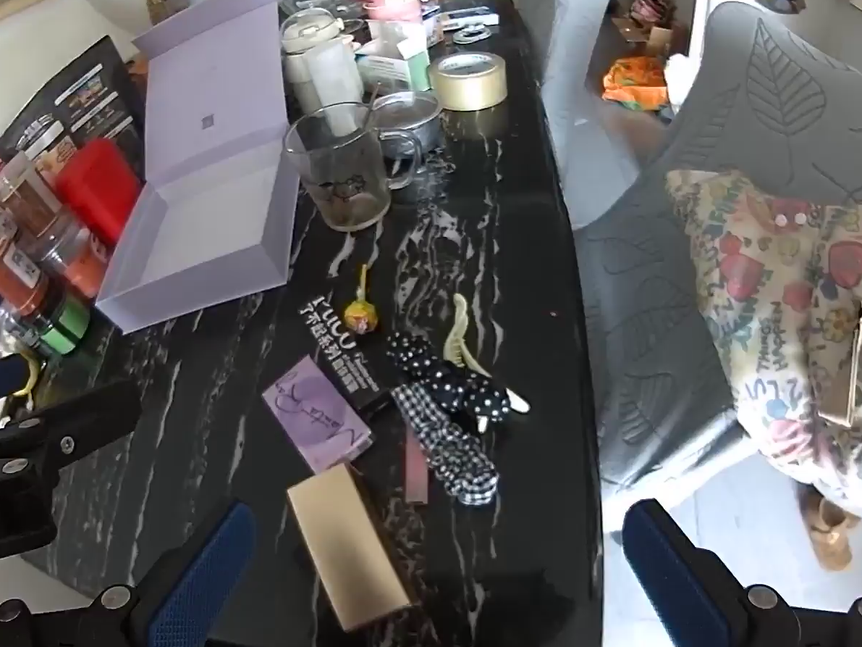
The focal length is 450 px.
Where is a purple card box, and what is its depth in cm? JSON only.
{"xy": [317, 415], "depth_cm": 32.0}
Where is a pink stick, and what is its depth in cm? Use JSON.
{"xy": [417, 469], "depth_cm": 29.6}
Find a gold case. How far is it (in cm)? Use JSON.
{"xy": [348, 553], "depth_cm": 24.8}
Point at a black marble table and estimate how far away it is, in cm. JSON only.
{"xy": [507, 281], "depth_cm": 37.2}
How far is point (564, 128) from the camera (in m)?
0.657
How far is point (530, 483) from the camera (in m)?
0.291
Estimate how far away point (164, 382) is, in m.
0.382
